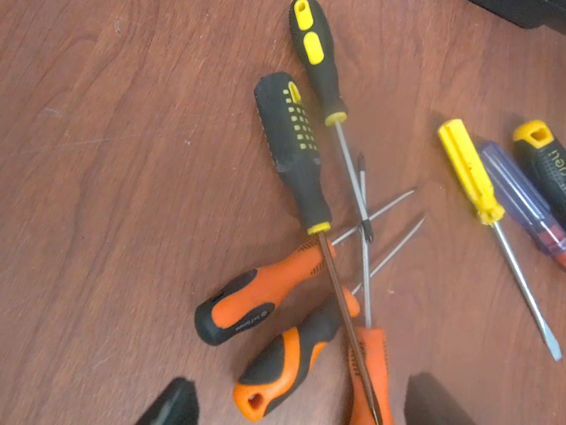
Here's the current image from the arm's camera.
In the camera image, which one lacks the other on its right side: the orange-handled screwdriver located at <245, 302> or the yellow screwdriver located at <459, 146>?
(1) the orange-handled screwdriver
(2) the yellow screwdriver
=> (2) the yellow screwdriver
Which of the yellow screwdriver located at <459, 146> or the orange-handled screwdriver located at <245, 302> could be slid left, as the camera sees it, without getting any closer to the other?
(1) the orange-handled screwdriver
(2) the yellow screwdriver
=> (1) the orange-handled screwdriver
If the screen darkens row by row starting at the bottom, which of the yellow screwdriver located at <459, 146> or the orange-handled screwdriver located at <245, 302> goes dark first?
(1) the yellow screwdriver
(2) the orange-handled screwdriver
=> (2) the orange-handled screwdriver
